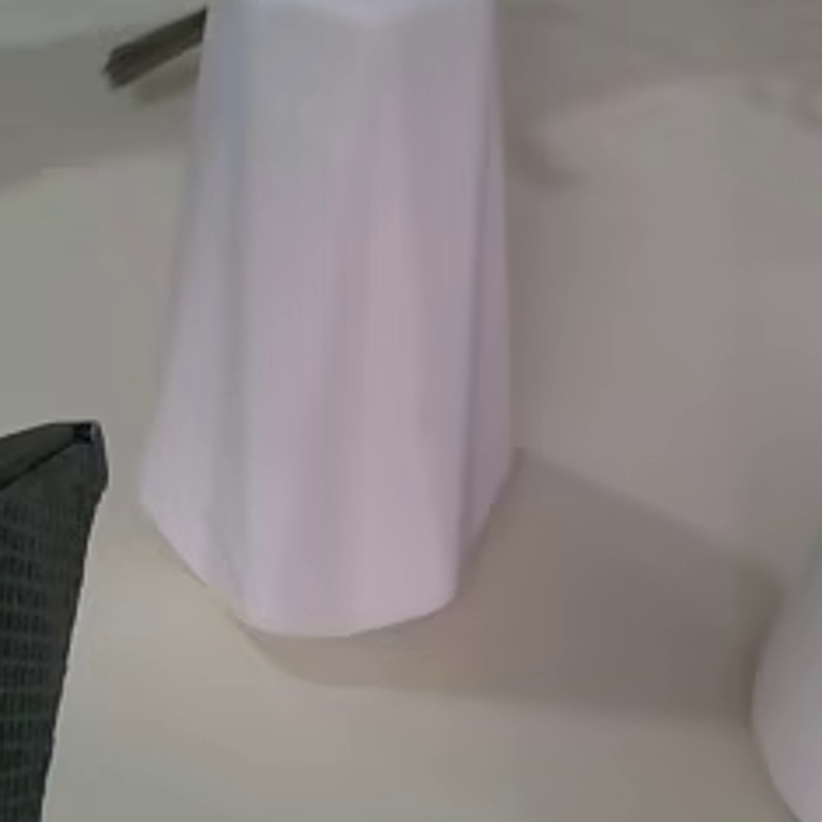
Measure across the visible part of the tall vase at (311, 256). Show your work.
Actual size: about 6.1 cm
Edge pixels: (182, 238), (504, 284)
Apparent size = sqrt((504 - 182)^2 + (284 - 238)^2) = 325 px
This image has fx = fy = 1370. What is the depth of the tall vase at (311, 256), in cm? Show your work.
Depth = focal length * actual size / apparent size = 1370 * 6.1 / 325 = 25.7 cm
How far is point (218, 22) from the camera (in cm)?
22.5
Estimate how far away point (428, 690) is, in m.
0.290
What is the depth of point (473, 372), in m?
0.267
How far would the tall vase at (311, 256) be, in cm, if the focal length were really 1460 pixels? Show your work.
Depth = focal length * actual size / apparent size = 1460 * 6.1 / 325 = 27.4 cm
